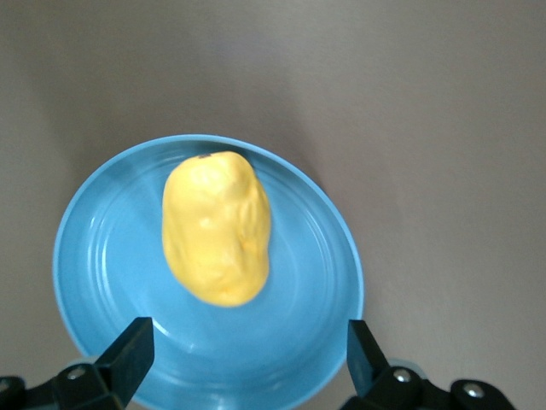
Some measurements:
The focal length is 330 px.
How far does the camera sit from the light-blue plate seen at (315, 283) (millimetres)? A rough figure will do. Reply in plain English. About 219 millimeters from the camera.
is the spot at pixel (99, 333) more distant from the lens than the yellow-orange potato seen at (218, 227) yes
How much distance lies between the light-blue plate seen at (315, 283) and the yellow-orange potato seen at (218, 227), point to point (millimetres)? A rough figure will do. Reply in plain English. Approximately 86 millimeters.
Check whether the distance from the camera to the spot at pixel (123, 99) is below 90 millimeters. no
